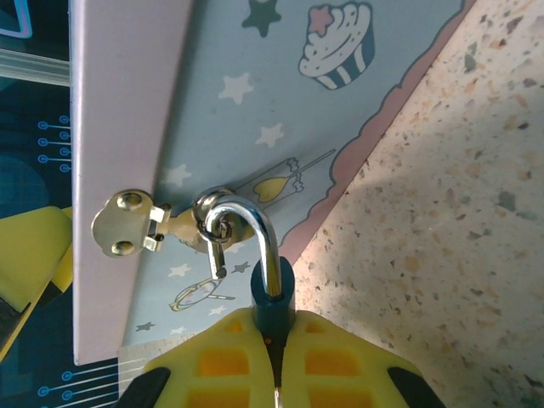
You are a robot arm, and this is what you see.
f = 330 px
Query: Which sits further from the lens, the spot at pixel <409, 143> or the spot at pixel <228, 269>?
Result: the spot at pixel <228, 269>
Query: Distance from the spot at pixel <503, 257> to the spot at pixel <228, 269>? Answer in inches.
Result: 3.2 in
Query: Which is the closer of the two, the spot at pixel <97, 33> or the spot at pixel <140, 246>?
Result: the spot at pixel <97, 33>
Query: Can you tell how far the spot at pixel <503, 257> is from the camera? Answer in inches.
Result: 2.6 in
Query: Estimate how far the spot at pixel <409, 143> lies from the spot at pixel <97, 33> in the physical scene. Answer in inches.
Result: 2.9 in
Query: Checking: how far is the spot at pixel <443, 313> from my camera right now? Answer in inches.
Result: 3.1 in
